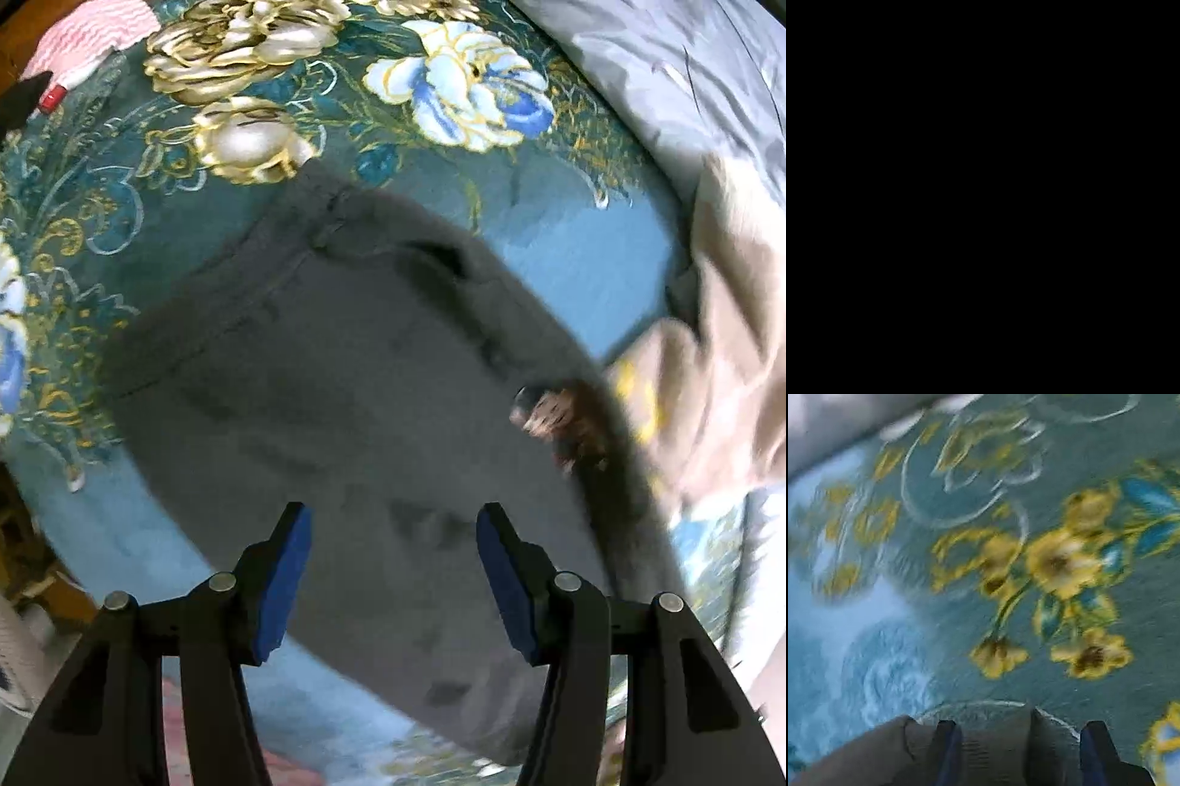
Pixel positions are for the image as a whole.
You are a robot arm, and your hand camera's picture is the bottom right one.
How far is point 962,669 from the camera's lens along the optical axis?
0.235m

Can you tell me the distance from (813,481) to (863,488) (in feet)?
0.192

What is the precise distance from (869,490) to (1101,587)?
0.184m

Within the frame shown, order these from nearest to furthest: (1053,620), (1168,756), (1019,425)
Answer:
1. (1168,756)
2. (1053,620)
3. (1019,425)

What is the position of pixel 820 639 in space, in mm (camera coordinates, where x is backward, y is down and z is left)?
(-275, 34, 120)

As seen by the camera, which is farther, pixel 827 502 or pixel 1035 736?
pixel 827 502

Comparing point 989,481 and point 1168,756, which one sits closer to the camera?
point 1168,756

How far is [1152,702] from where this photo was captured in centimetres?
19.5

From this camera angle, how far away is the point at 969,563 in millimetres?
250

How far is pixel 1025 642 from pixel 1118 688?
59 millimetres

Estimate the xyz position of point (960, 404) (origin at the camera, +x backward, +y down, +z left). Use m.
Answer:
(-0.277, -0.139, 0.020)

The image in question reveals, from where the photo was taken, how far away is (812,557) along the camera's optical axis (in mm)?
295

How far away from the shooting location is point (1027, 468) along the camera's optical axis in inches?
9.91

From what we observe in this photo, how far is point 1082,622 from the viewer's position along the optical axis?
0.718 feet

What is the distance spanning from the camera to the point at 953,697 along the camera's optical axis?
233mm

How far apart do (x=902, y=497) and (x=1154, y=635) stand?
0.192 m

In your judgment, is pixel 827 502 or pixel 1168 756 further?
pixel 827 502

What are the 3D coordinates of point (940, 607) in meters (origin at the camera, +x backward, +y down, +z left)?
(-0.249, 0.011, 0.027)

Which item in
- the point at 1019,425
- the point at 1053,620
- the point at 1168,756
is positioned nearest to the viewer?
the point at 1168,756

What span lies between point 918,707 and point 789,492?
0.223 meters

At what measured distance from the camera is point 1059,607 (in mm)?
225

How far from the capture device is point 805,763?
25.9cm

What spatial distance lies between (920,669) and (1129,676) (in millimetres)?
125
